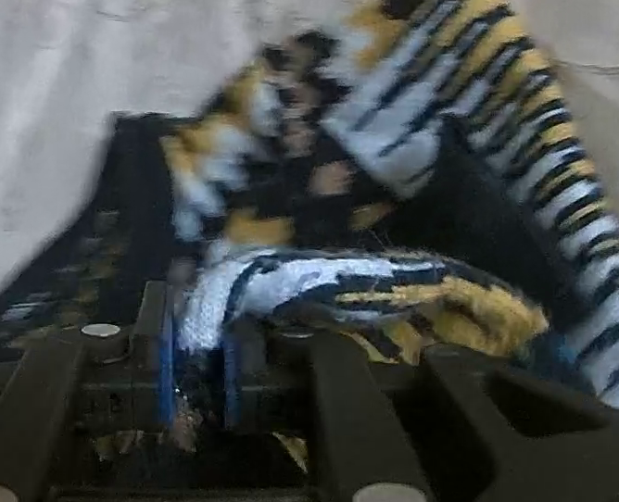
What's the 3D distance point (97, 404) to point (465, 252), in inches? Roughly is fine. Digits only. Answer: 5
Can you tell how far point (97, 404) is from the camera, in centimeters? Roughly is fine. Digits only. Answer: 9
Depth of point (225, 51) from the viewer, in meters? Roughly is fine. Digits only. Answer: 0.25
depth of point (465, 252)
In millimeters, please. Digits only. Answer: 179
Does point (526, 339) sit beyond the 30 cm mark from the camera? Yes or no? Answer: No
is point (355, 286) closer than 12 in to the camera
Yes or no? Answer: Yes
